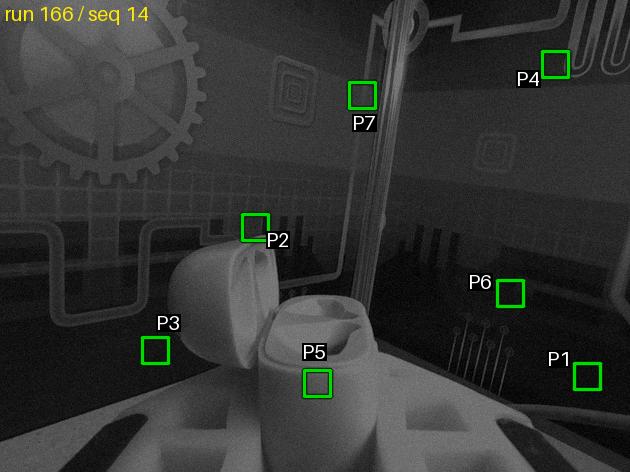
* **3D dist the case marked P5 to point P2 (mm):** 687
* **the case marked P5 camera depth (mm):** 55
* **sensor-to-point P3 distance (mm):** 633
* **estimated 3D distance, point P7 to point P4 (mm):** 371
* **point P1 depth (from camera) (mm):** 663
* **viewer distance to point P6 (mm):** 747
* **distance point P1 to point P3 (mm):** 745
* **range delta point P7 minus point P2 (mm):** 130
